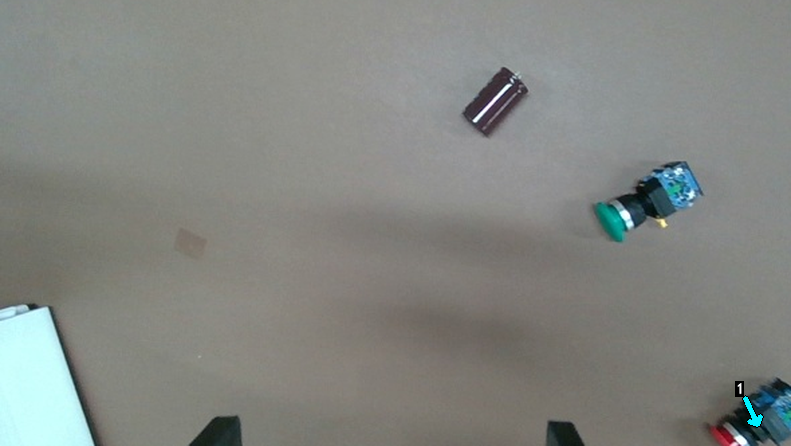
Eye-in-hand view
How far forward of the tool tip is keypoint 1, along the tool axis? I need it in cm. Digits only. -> 27.0
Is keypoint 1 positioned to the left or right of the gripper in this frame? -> right
